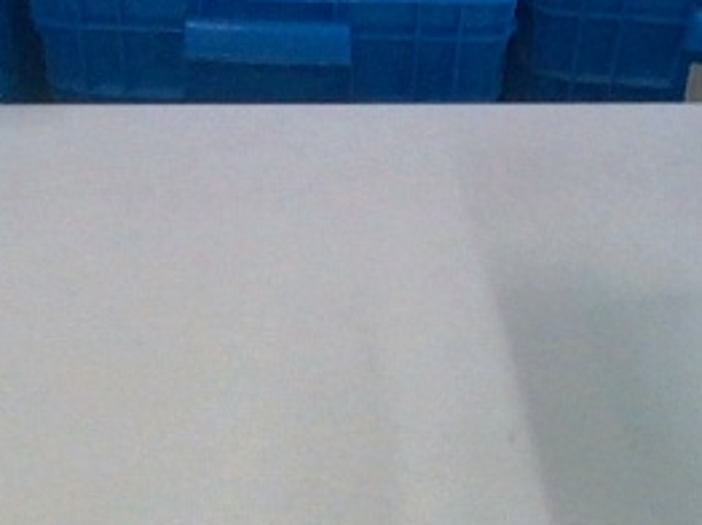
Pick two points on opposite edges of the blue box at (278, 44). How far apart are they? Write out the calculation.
True size ~ 29.4 cm
Edge pixels: (41, 35), (505, 53)
Size in pixels = sqrt((505 - 41)**2 + (53 - 35)**2) = 464 px
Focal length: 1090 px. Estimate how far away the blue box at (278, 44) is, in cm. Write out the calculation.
Distance from the camera = focal length * true size / size in pixels = 1090 * 29.4 / 464 = 69.1 cm
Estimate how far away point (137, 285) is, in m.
0.503
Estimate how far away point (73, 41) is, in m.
0.690
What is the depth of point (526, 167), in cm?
58.7
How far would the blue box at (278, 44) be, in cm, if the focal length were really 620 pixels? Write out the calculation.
Distance from the camera = focal length * true size / size in pixels = 620 * 29.4 / 464 = 39.3 cm
